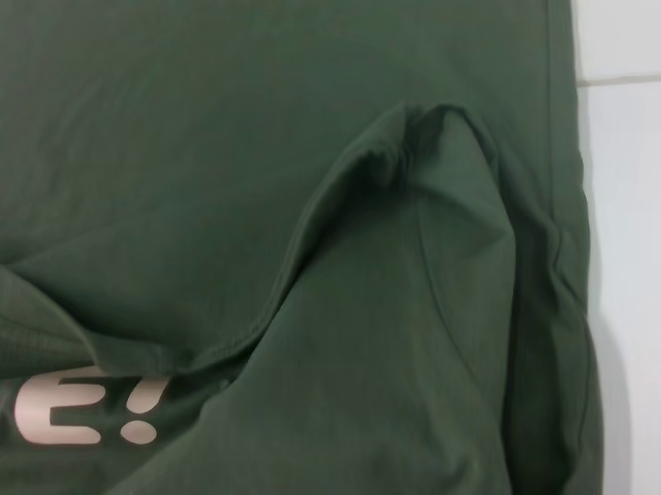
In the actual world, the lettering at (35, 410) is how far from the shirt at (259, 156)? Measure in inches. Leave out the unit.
6.1
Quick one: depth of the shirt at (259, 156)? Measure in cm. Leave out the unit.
32.0
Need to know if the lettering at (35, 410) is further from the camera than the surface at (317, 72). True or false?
False.
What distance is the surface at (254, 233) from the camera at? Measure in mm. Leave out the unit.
294
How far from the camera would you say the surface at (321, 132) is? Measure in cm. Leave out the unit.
31.7
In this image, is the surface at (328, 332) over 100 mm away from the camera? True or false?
True.
